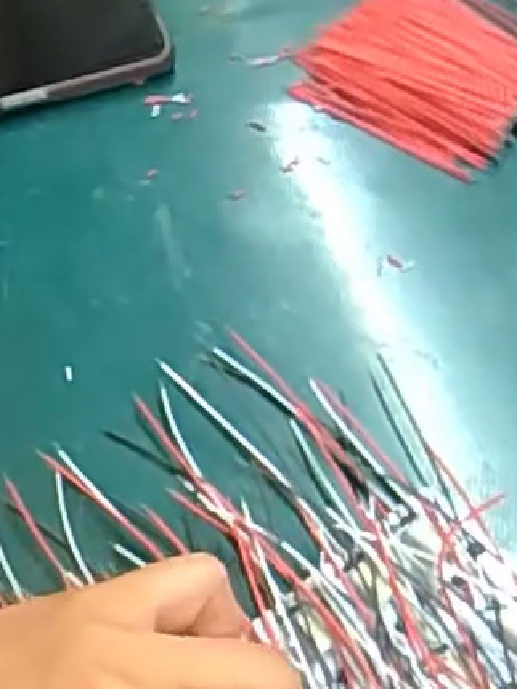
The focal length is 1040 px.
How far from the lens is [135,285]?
369 mm

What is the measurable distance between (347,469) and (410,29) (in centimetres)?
18.9

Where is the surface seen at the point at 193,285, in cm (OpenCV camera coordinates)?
(-2.3, -2.1, 36.9)

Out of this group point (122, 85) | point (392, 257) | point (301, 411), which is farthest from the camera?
point (122, 85)

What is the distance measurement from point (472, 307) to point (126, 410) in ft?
0.41

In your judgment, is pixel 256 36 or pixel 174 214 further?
pixel 256 36

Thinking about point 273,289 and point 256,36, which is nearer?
point 273,289

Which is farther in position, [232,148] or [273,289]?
[232,148]

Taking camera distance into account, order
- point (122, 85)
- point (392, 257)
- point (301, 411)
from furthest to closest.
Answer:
point (122, 85)
point (392, 257)
point (301, 411)

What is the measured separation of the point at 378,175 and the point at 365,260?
0.04m

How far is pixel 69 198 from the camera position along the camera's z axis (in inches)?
15.52

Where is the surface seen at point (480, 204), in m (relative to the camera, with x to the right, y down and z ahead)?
(0.080, -0.050, 0.388)

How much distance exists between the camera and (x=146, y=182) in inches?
15.66

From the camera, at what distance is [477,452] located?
332mm

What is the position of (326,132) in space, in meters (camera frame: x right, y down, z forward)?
(0.026, -0.081, 0.407)

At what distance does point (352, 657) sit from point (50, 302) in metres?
0.16

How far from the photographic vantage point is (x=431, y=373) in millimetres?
348

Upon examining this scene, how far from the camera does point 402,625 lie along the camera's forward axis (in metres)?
0.30

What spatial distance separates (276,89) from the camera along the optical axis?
1.389 feet

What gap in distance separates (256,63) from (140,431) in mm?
176

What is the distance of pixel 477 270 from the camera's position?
37.0 cm

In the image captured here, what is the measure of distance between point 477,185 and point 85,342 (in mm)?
156

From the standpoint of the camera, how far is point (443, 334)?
1.170ft
